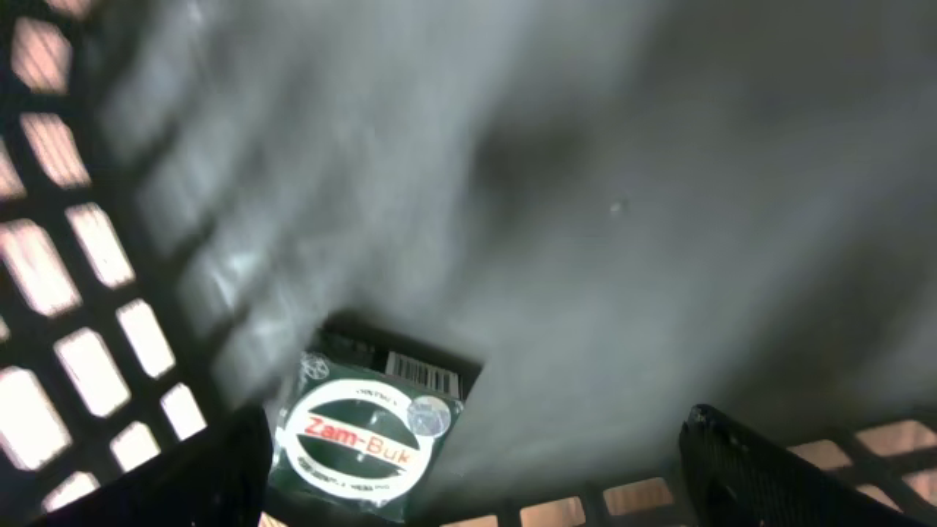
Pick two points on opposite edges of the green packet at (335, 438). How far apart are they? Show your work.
Actual size ≈ 6.0 cm
Edge pixels: (278, 422), (430, 466)
Size in the image = sqrt((430 - 278)^2 + (466 - 422)^2) = 158 px
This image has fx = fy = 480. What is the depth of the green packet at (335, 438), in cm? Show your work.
Depth = focal length * actual size / size in the image = 480 * 6.0 / 158 = 18.2 cm
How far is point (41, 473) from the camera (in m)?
0.130
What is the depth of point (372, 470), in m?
0.185
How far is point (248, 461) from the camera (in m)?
0.089
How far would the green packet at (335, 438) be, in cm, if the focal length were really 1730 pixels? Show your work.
Depth = focal length * actual size / size in the image = 1730 * 6.0 / 158 = 65.7 cm
